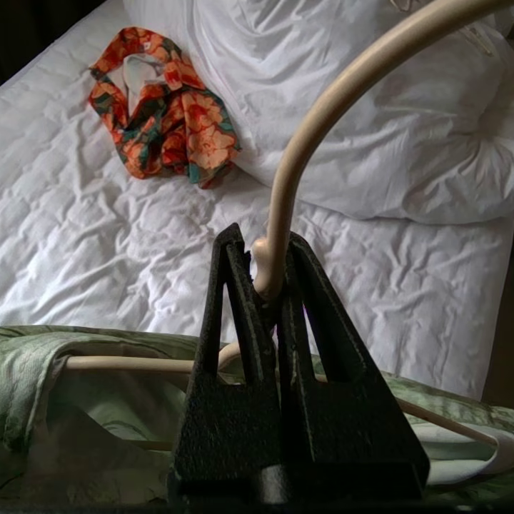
To fit around the orange patterned garment, the fingers should spread 22.3 centimeters.
The camera is separated from the orange patterned garment by 90.6 centimeters.
